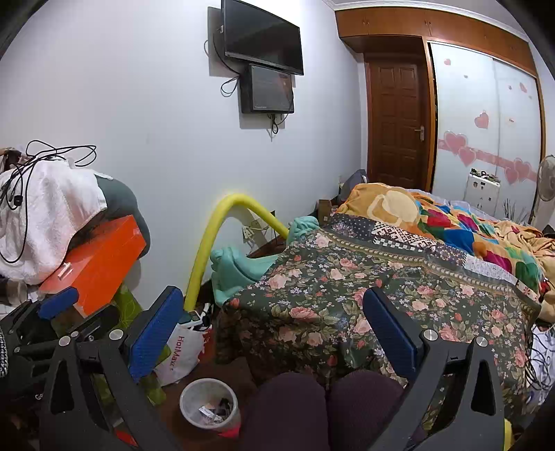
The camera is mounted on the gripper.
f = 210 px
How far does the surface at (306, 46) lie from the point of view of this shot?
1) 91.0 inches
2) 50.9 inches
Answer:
2
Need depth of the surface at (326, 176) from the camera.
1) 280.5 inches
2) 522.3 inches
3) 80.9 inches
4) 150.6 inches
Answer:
3
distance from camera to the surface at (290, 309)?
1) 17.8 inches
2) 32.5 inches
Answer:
1
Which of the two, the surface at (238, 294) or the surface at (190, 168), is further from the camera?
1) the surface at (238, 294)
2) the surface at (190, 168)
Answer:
2
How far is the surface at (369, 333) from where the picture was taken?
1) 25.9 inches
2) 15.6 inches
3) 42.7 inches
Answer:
2
